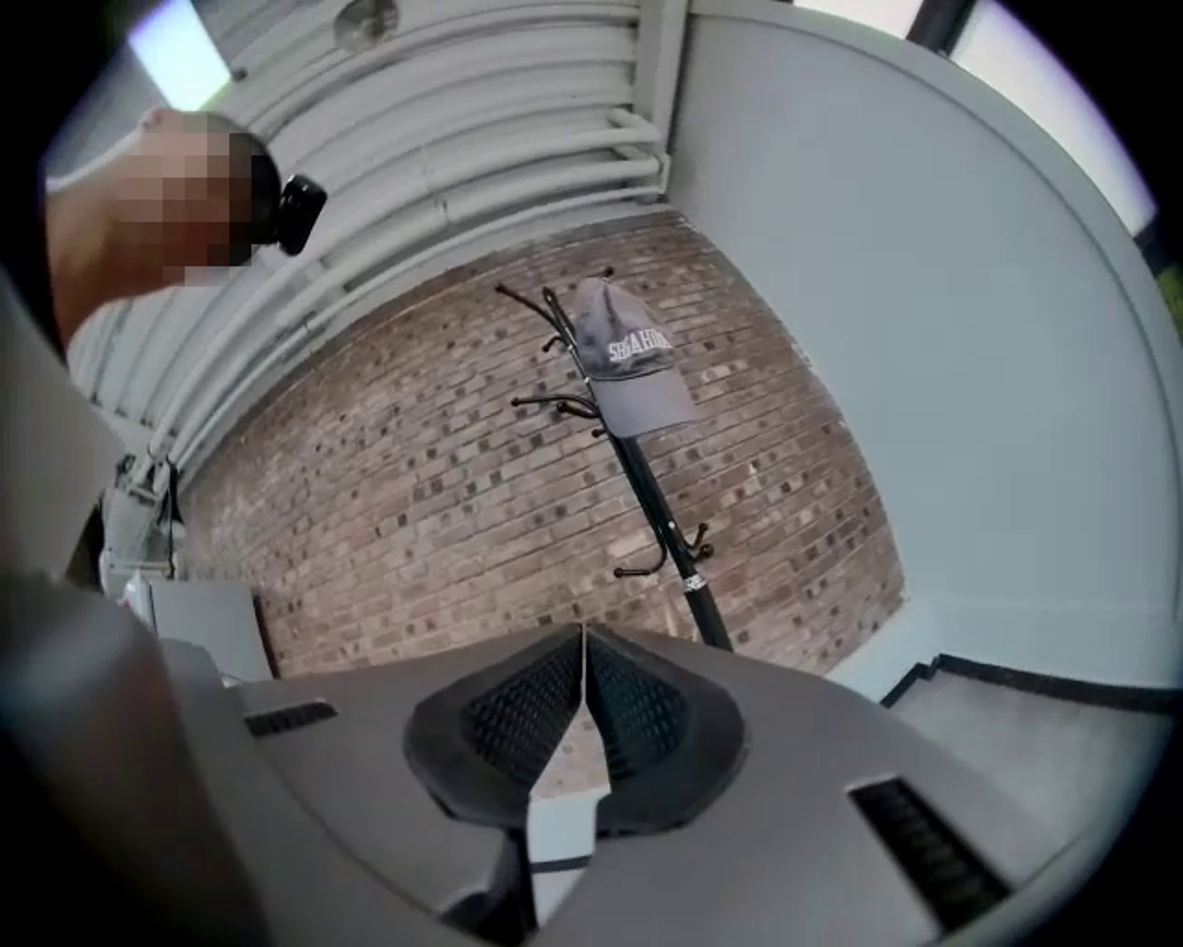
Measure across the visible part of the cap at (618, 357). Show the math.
Real size: about 12.1 cm
Opposite edges: (586, 370), (667, 339)
Size in pixels = sqrt((667 - 586)^2 + (370 - 339)^2) = 87 px
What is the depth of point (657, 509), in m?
0.56
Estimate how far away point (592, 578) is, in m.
0.82
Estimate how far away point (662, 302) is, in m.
1.03
